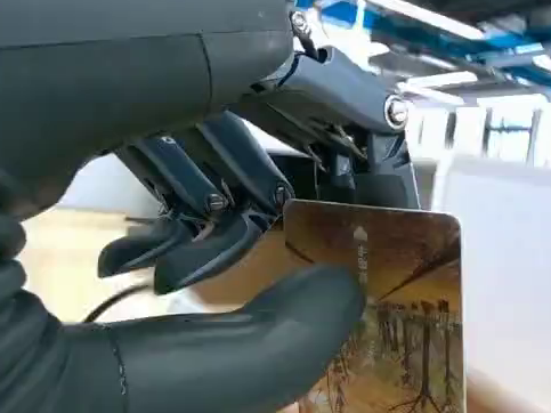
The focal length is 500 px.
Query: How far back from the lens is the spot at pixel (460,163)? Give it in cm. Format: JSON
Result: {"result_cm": 38.0}
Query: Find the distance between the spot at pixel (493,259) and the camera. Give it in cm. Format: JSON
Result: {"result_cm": 40.0}
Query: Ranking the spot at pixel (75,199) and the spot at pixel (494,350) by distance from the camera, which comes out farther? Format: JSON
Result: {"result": "spot at pixel (75,199)"}
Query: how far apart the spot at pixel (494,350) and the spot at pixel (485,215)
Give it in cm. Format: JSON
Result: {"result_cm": 12.2}
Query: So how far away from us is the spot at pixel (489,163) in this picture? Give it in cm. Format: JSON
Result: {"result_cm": 38.8}
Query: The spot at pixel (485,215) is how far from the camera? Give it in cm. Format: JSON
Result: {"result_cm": 39.3}
